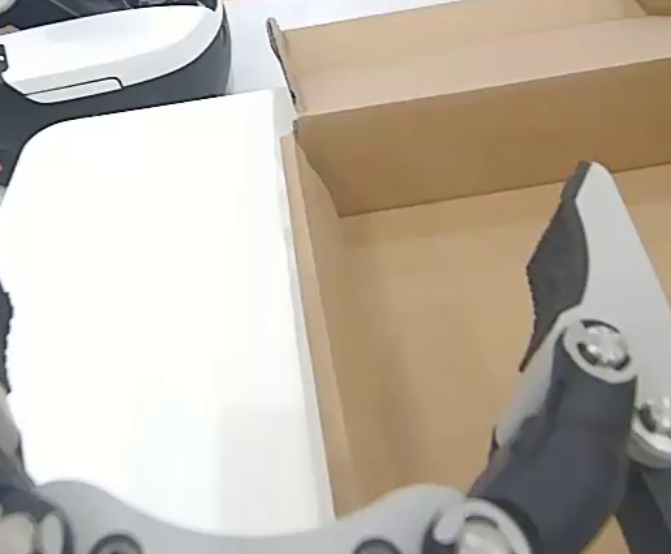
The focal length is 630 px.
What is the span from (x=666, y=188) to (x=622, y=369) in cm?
31.6

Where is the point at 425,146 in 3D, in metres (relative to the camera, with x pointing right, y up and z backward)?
(0.050, 0.071, -0.348)

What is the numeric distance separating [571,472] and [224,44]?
1441 mm

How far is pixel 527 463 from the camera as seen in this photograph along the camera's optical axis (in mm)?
79

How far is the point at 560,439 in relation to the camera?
0.08 meters

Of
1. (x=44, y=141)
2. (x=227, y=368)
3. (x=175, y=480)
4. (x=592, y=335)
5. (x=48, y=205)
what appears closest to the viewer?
(x=592, y=335)

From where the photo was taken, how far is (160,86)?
1.25 m

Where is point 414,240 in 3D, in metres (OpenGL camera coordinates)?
(0.043, 0.020, -0.353)

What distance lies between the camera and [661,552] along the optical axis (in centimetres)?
8.9

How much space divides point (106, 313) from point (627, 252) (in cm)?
29.8

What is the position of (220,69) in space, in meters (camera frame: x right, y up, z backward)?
(-0.261, 0.474, -1.384)

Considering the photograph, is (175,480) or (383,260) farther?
(383,260)

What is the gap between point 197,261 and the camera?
36.7cm

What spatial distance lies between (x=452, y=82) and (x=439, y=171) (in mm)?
50

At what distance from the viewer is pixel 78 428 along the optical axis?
30.9cm

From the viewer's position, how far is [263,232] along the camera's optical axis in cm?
37.9

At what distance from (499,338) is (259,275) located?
0.425ft

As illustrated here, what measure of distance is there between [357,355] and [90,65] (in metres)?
1.13

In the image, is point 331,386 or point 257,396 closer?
point 331,386

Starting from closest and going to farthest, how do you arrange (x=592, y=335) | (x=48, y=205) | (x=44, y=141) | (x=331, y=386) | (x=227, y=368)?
(x=592, y=335) < (x=331, y=386) < (x=227, y=368) < (x=48, y=205) < (x=44, y=141)

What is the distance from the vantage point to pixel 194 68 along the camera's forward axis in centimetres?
128.0

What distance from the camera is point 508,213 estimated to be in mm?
361

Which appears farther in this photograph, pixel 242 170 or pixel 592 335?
pixel 242 170
